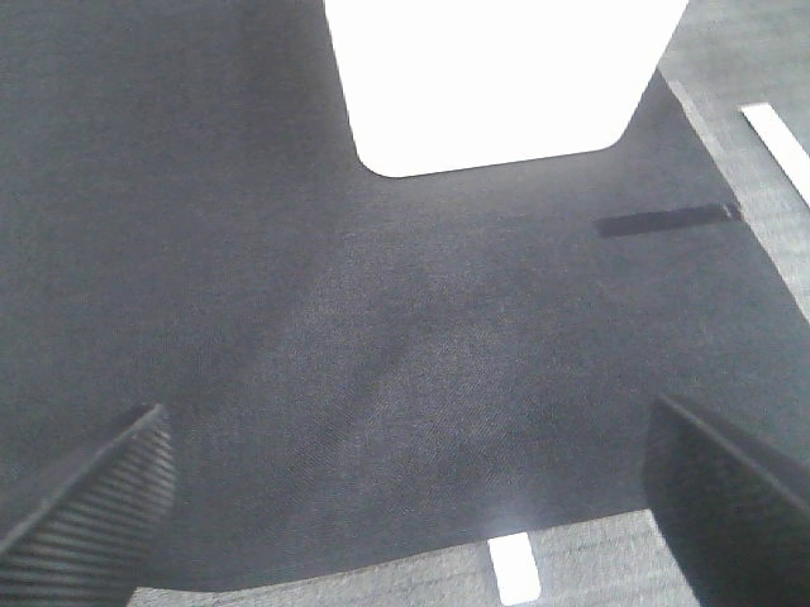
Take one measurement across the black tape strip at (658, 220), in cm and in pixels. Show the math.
Real size ≈ 10.8 cm
Endpoints: (598, 229), (740, 210)
Apparent size = sqrt((740 - 598)^2 + (229 - 210)^2) = 143 px
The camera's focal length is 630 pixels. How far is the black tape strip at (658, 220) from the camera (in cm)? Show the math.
Distance from the camera = focal length * real size / apparent size = 630 * 10.8 / 143 = 47.6 cm
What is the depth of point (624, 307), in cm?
43.1
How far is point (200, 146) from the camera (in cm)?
51.3
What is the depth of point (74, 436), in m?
0.387
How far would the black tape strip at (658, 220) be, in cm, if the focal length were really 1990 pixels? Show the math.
Distance from the camera = focal length * real size / apparent size = 1990 * 10.8 / 143 = 150.3 cm
